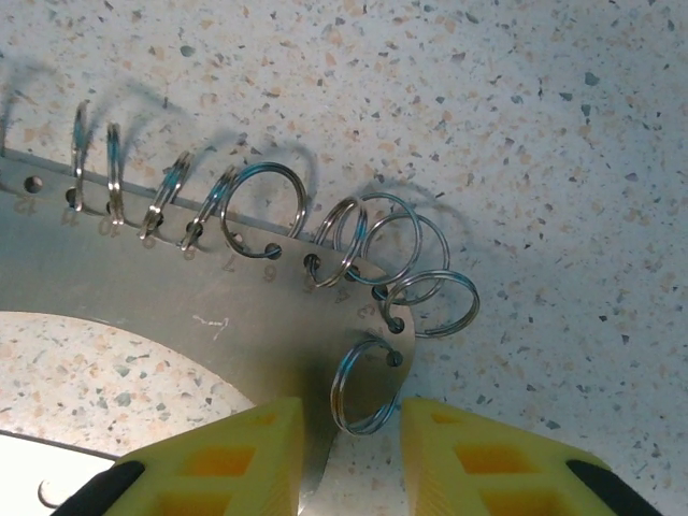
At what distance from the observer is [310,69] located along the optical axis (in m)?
0.110

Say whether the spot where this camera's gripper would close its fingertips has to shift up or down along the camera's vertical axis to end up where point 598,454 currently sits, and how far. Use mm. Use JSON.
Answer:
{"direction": "down", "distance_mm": 17}

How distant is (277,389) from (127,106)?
81mm

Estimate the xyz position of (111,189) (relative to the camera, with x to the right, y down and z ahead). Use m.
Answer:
(-0.059, -0.018, 0.105)

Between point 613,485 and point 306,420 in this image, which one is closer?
point 613,485

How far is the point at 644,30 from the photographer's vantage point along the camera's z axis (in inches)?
4.67

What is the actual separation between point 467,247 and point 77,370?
0.103 m

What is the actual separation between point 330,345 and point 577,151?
8.6 cm

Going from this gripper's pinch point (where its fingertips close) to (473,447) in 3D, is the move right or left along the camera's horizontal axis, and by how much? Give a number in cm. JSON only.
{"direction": "right", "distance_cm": 2.0}

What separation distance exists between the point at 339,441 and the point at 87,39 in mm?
121

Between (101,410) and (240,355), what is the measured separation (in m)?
0.036

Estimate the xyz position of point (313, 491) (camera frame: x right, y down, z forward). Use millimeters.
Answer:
(-8, 58, 106)

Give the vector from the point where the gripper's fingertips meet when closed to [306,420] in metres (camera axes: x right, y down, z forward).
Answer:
(-0.011, 0.006, 0.014)

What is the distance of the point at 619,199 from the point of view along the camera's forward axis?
0.116m

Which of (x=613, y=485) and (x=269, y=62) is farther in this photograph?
(x=269, y=62)

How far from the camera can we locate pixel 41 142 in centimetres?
10.4

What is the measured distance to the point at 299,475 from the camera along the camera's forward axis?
9.0cm

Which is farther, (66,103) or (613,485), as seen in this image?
(66,103)

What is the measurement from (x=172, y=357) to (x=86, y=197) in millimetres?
45

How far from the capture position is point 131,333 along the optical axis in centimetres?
10.4

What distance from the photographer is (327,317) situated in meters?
0.108

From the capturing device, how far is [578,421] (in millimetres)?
113

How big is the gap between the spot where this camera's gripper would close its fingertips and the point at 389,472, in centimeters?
2.7

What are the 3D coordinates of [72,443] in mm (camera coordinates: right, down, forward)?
(-67, 44, 102)

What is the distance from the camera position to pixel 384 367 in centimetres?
10.9
